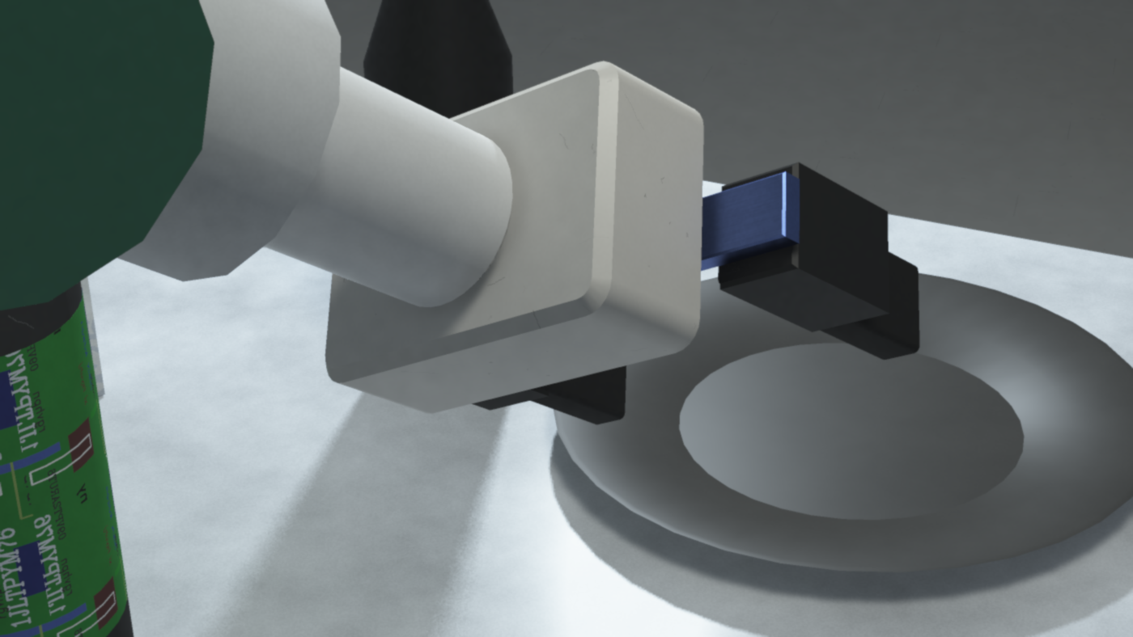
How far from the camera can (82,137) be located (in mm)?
332

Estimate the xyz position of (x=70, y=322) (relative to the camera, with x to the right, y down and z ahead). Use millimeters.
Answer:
(-145, 1, 583)

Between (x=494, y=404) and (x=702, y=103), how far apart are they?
2.558 m

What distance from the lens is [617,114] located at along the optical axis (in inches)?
16.84

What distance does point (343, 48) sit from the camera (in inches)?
129.92

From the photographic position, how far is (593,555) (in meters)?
0.732

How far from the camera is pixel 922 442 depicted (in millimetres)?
790

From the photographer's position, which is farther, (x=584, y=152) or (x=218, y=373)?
(x=218, y=373)

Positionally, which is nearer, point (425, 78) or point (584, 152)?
point (584, 152)

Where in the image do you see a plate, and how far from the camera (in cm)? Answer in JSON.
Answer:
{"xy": [872, 436], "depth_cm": 79.5}

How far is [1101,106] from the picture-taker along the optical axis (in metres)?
3.015

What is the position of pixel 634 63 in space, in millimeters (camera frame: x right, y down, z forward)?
(110, -412, 3214)

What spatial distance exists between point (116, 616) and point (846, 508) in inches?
10.83

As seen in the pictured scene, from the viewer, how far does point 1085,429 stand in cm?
78.2

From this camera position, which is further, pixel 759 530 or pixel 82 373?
pixel 759 530

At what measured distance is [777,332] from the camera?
2.844 feet

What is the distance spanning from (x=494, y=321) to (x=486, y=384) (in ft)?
0.115

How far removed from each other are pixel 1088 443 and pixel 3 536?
413 millimetres
